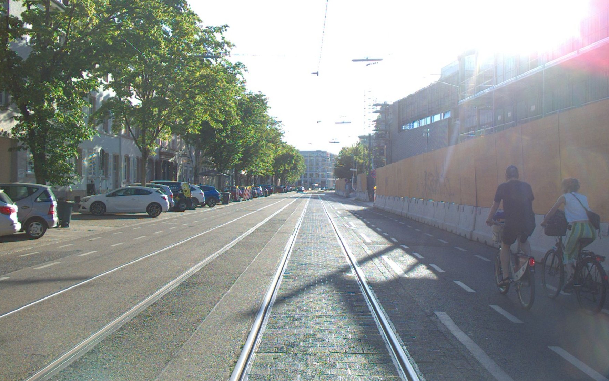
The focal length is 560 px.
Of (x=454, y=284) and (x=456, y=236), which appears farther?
(x=456, y=236)

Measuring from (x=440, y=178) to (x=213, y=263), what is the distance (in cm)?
1365

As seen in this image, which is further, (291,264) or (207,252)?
(207,252)

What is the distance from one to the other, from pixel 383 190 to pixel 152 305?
35.1 m

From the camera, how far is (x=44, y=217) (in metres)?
17.1

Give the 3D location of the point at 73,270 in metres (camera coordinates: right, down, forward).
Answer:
(-4.39, 1.44, 10.66)

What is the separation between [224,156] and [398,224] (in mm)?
36238

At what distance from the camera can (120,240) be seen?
54.6 ft

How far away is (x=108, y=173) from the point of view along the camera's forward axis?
38284 millimetres

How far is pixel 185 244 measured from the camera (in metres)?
14.7

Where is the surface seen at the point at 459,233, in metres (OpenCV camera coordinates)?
(5.34, 1.39, 19.09)

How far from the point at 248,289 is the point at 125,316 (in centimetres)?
206

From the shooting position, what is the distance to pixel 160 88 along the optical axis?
2897 centimetres

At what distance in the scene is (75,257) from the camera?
12704 mm

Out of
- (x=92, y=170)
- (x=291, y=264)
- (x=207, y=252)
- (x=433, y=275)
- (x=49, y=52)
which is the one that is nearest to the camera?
(x=433, y=275)

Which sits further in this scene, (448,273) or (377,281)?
(448,273)

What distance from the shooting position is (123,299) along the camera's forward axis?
7671 mm

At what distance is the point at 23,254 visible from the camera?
13.4m

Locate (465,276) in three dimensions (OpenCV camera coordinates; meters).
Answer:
(2.86, 1.46, 9.86)

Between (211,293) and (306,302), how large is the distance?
1.46 meters

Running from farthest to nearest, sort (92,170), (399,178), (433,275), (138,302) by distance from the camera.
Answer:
(92,170) > (399,178) > (433,275) > (138,302)

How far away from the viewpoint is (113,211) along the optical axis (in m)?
28.0

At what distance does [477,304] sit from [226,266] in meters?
4.94
